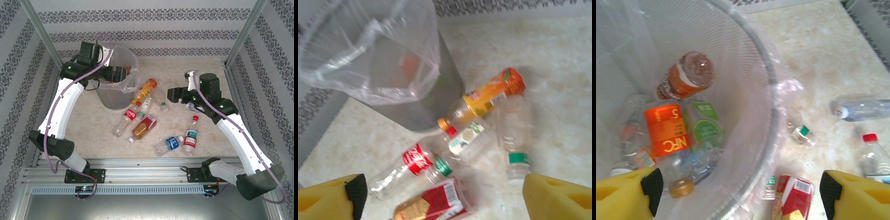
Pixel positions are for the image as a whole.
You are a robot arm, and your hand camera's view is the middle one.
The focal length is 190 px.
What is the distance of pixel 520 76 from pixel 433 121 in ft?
0.683

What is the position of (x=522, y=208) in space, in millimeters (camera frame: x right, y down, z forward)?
(133, 169, 316)

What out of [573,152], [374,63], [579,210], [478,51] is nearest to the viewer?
[579,210]

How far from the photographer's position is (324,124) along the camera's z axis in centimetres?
74.3

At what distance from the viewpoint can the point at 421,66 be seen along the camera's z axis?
0.978 feet

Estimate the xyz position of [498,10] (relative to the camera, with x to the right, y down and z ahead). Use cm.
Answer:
(15.7, -29.0, 54.8)

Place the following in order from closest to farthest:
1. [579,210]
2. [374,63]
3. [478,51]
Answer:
[579,210] < [374,63] < [478,51]

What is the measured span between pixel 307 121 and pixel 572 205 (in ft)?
2.770

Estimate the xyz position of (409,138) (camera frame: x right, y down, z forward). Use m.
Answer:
(-0.096, 0.076, 0.502)

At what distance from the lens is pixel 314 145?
729 mm

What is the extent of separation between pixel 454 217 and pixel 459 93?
26.4 centimetres

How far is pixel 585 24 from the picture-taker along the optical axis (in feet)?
1.454

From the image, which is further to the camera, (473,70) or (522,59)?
(473,70)

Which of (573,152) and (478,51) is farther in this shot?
(478,51)

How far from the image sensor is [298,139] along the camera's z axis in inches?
26.81

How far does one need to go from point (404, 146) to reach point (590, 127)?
0.408 meters

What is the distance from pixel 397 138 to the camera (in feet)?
1.699

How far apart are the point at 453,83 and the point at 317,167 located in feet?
1.757

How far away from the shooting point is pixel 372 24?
0.232 meters

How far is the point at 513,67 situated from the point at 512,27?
152 mm

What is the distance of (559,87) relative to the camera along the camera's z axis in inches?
15.56

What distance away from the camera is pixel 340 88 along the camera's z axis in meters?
0.278

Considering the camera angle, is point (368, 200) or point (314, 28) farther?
point (368, 200)
